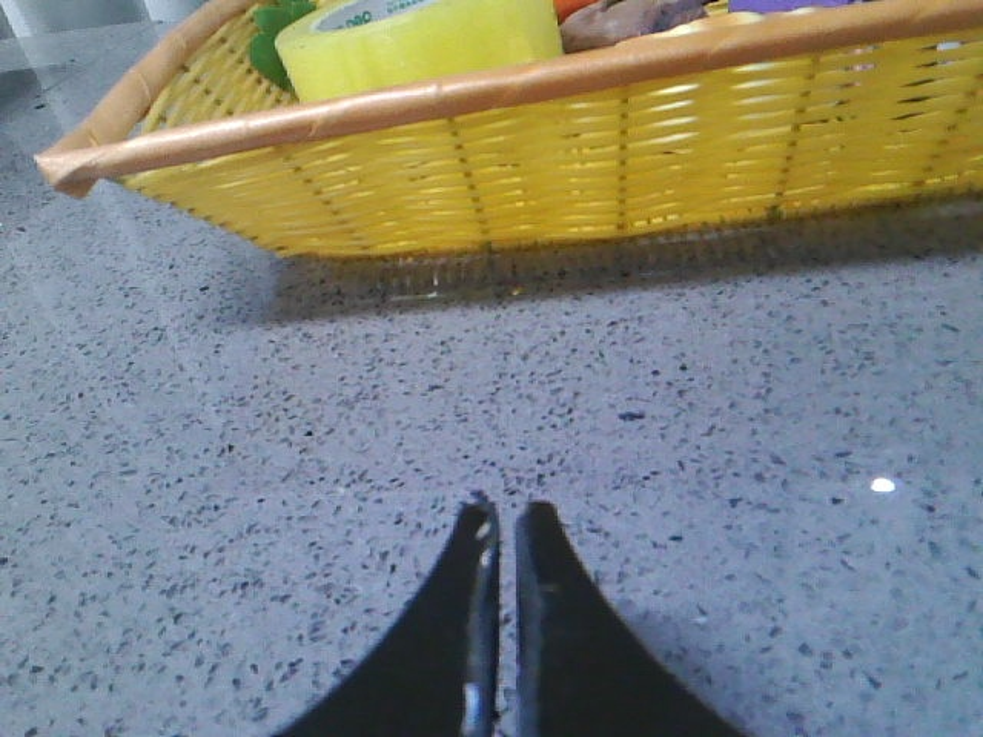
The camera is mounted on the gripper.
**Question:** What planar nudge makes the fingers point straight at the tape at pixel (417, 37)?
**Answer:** Shift it 2.6 centimeters left and 8.1 centimeters up.

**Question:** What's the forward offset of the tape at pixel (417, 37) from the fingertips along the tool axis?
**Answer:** 18.8 centimeters ahead.

